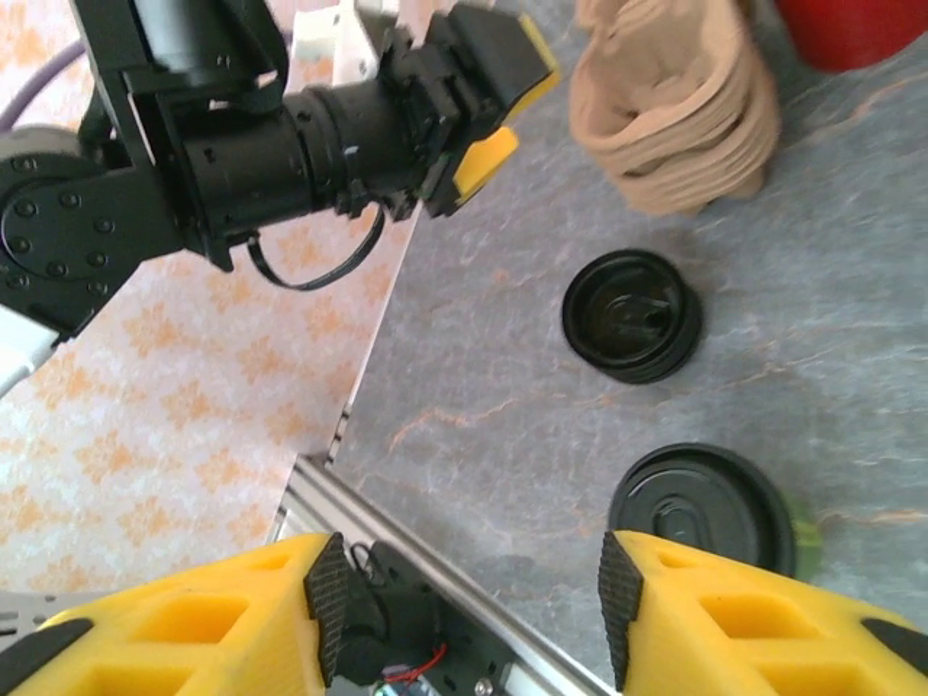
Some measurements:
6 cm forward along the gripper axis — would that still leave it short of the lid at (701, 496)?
Yes

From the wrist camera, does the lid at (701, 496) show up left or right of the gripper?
right

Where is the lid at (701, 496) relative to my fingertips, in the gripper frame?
Right by 10.6 cm, down by 10.5 cm, forward by 13.5 cm

